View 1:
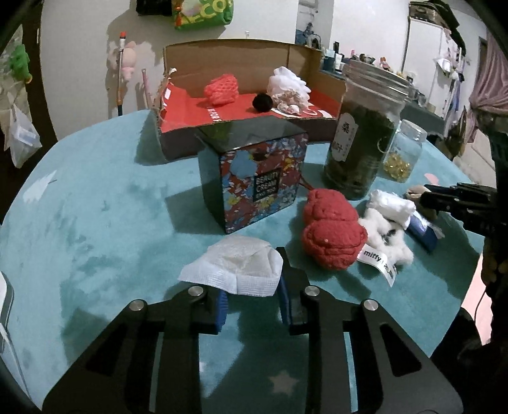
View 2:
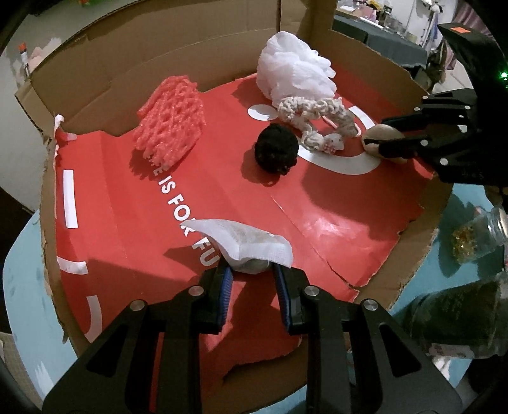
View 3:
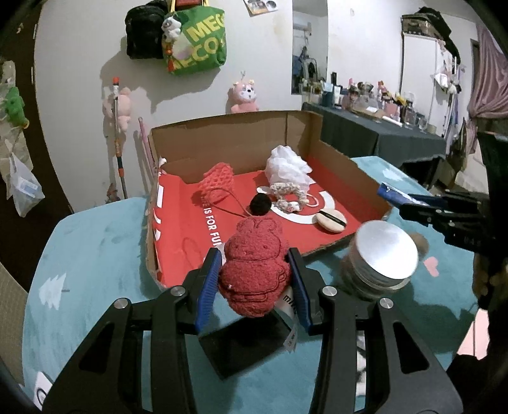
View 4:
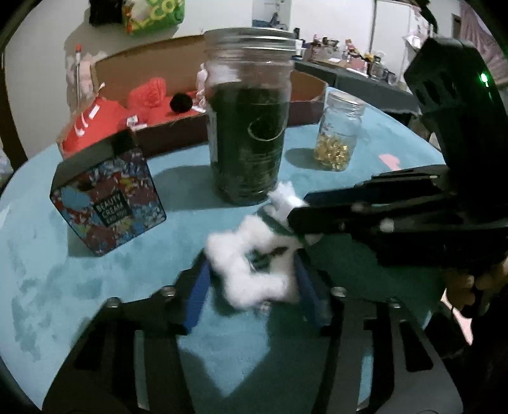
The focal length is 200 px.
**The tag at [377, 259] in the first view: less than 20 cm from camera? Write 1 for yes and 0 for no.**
1

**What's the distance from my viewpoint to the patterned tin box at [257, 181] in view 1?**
From where the picture was taken, the patterned tin box at [257, 181] in view 1 is about 12.5 cm away.

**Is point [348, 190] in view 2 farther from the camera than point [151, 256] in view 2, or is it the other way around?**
Seen from the camera, of point [348, 190] in view 2 and point [151, 256] in view 2 the further one is point [348, 190] in view 2.

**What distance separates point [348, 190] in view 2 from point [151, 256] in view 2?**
Between point [348, 190] in view 2 and point [151, 256] in view 2, the distance is 16.0 cm.

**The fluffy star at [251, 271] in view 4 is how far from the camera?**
The scene depth at the fluffy star at [251, 271] in view 4 is 10.7 cm.

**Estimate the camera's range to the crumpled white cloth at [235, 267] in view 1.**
The distance between the lens and the crumpled white cloth at [235, 267] in view 1 is 9.3 cm.

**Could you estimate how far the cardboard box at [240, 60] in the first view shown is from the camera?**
The scene depth at the cardboard box at [240, 60] in the first view shown is 35.3 cm.

